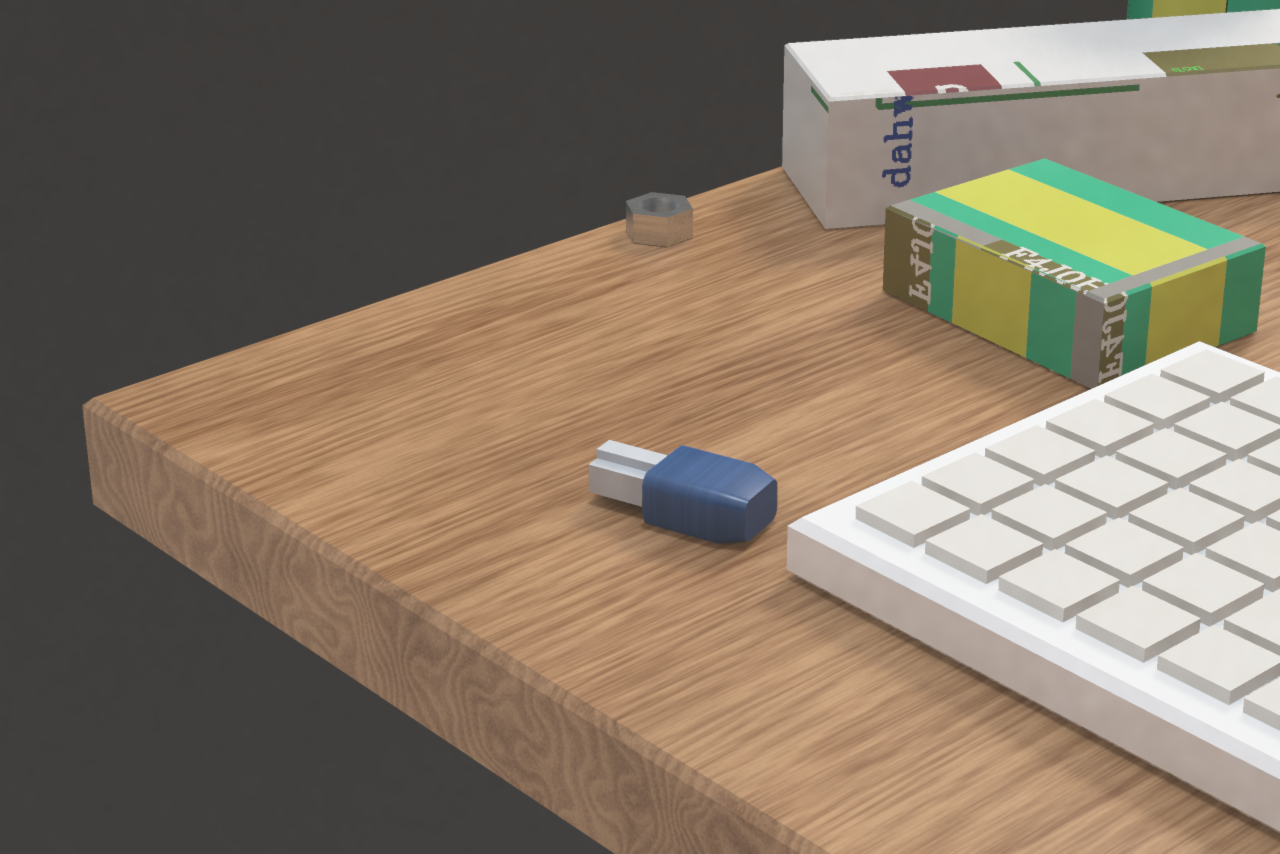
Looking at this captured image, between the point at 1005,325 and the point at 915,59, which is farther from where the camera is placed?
the point at 915,59

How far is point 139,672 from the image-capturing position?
42.57 inches

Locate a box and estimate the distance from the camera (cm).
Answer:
(1071, 270), 61.1 cm

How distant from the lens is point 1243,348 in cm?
62.8

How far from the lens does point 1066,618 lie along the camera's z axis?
0.49 metres

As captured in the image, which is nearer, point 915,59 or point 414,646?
point 414,646

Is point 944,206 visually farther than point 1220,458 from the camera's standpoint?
Yes

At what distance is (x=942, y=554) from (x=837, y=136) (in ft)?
0.67

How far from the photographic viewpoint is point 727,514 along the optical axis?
53.7cm

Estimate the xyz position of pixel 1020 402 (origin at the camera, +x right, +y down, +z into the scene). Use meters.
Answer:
(0.087, -0.006, 0.602)

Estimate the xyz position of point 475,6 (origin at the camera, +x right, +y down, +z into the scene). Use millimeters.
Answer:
(-68, -173, 1083)

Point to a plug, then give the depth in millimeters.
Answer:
[688, 490], 540 millimeters

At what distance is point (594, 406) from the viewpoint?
1.974ft

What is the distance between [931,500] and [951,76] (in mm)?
202

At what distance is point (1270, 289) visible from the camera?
2.162 feet

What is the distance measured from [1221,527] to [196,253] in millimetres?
598

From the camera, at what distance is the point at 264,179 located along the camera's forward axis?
104.0cm

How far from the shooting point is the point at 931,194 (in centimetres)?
65.4

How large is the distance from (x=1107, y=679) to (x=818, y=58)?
11.01 inches
